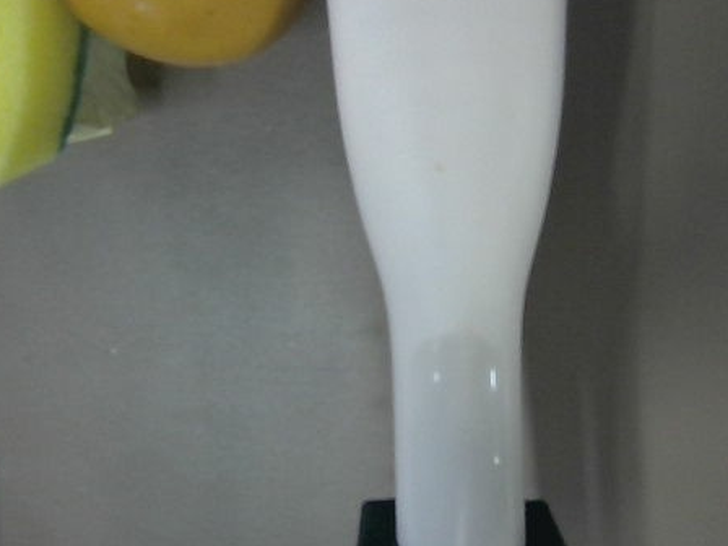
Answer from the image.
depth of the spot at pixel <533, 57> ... 125 mm
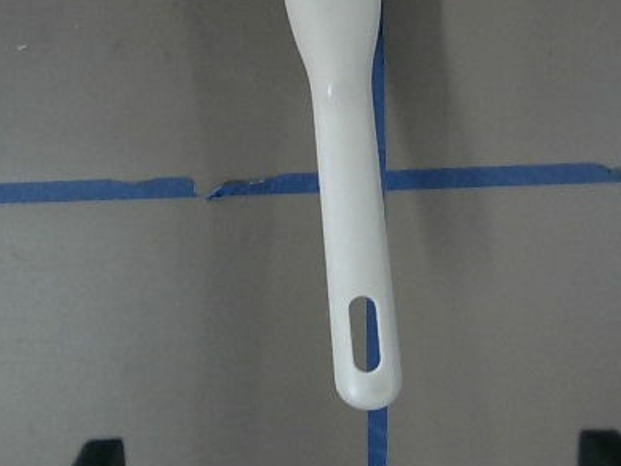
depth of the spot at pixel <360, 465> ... 385 mm
